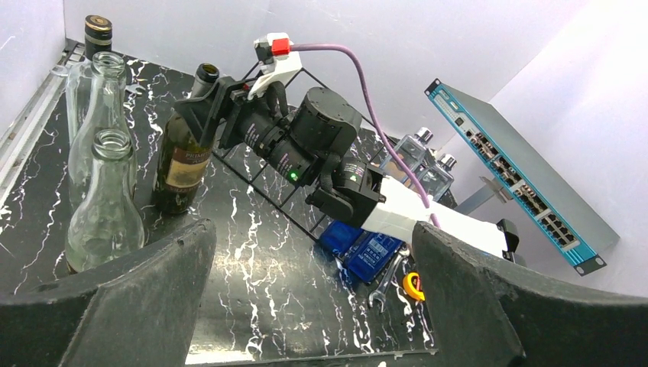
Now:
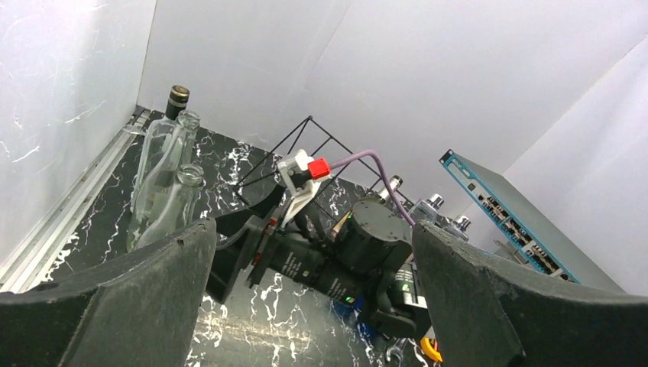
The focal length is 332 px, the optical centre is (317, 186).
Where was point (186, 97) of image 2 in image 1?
[107, 31]
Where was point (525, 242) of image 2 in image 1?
[514, 182]
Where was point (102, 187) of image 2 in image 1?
[33, 147]
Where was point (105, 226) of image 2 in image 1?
[43, 195]
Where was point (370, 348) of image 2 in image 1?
[352, 295]
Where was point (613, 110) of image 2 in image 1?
[618, 24]
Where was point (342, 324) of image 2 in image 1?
[323, 274]
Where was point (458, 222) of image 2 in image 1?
[444, 161]
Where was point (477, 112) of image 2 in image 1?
[467, 31]
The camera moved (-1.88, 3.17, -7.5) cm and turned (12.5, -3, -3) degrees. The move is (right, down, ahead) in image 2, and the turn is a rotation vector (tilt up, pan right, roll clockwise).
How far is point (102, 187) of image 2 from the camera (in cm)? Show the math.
Same point in image 1: (33, 147)
Lens distortion: small
With the camera's turn undone = (33, 147) rotated by (-12.5, 3, 3) degrees = (64, 206)
Parallax in x = 64 - 102 = -38 px
Pixels from centre = 64 - 317 = -253 px
Depth = (focal length × move right - pixels from centre × move ahead) / parallax = (332 × (-1.88) - (-253) × (-7.5)) / (-38) = (-624.16 - 1897.5) / (-38) = -2521.66 / (-38) = 66.4 cm
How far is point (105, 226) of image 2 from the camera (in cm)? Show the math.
Same point in image 1: (43, 195)
Lens distortion: small
With the camera's turn undone = (43, 195) rotated by (-12.5, 3, 3) degrees = (63, 253)
Parallax in x = 63 - 105 = -42 px
Pixels from centre = 63 - 317 = -254 px
Depth = (focal length × move right - pixels from centre × move ahead) / parallax = (332 × (-1.88) - (-254) × (-7.5)) / (-42) = (-624.16 - 1905) / (-42) = -2529.16 / (-42) = 60.2 cm
